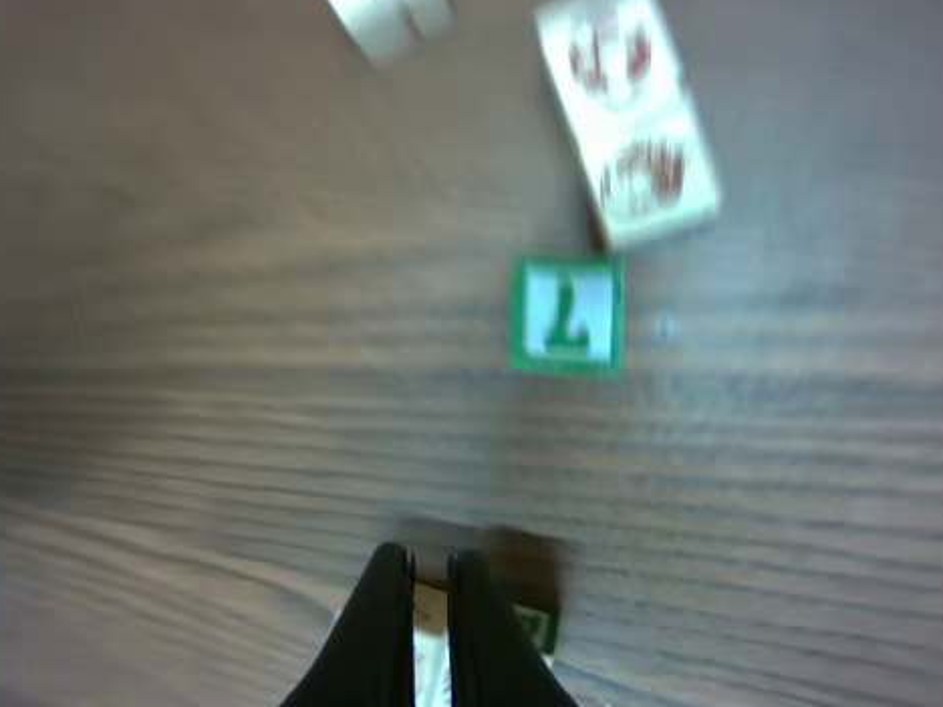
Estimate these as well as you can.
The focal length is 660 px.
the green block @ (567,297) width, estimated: 1.1 inches
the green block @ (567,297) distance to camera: 6.7 inches
